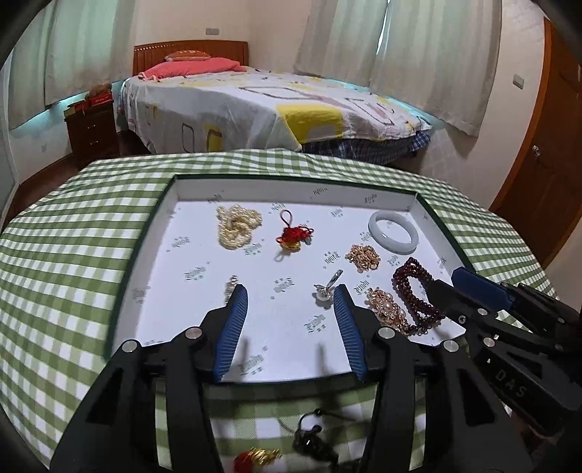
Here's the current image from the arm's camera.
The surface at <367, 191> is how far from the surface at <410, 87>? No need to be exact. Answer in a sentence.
The distance is about 59 inches.
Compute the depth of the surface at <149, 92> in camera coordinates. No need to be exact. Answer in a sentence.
The depth is 33 inches.
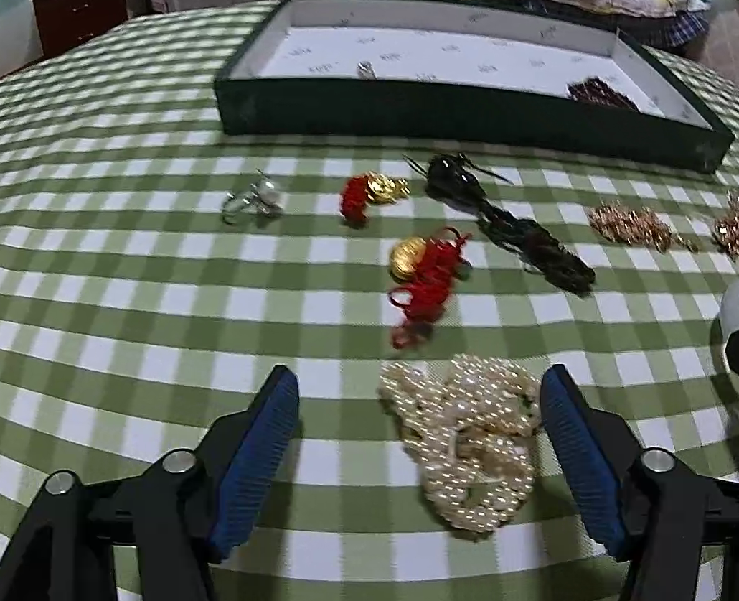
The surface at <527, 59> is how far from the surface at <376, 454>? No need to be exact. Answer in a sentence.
The distance is about 13 inches.
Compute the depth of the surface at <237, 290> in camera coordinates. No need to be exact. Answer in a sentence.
The depth is 6 inches.
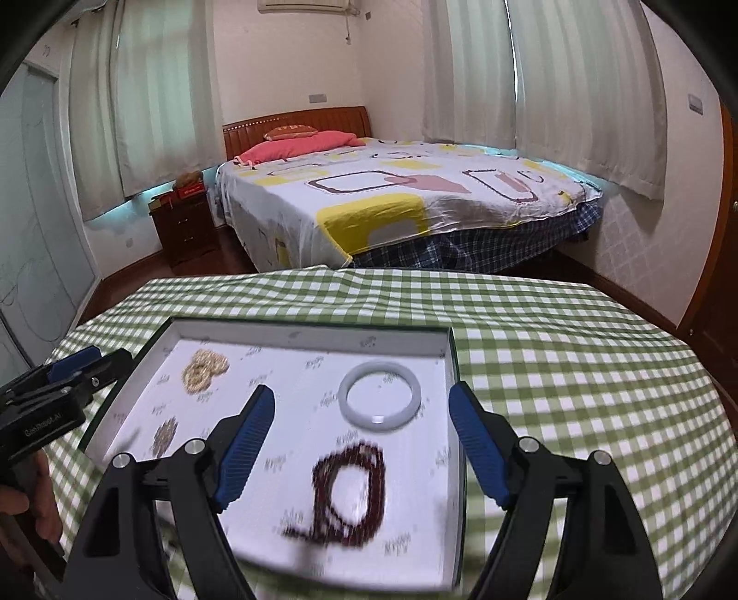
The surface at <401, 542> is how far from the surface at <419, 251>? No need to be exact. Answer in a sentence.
The distance is about 19 inches.
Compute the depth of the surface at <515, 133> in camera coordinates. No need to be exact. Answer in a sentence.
The depth is 47 inches.
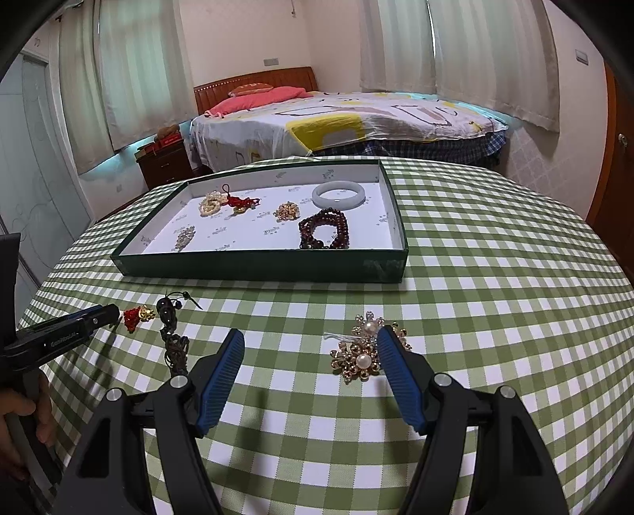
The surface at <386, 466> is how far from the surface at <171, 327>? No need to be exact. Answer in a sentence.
The distance is about 7 inches.
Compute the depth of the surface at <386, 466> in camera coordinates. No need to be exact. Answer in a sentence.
The depth is 4 inches.
